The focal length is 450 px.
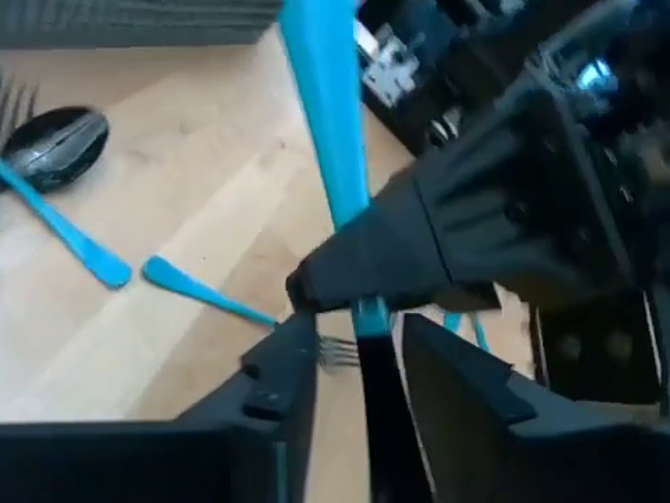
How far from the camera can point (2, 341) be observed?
8.31 inches

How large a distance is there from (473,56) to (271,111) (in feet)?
0.779

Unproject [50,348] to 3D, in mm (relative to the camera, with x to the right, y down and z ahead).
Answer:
(-144, 49, 223)

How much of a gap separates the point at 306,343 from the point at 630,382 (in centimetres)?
12.2

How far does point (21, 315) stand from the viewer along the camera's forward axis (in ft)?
0.727

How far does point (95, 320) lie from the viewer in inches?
9.59

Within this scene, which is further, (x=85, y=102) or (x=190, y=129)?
(x=190, y=129)

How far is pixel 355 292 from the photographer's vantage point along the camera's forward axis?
114mm

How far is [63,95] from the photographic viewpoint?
29.6 cm

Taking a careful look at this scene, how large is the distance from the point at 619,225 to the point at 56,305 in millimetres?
253

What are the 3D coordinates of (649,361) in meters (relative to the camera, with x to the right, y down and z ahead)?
(0.102, 0.036, 0.147)

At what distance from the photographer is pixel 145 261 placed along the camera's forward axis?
27.9cm

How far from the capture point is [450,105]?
22.12 inches

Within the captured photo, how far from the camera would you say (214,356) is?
0.919 feet

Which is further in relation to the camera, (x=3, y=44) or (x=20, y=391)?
(x=3, y=44)

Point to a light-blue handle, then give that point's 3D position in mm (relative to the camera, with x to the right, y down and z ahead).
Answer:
(323, 97), at (-3, -33, 98)

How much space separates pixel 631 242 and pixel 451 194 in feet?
0.177
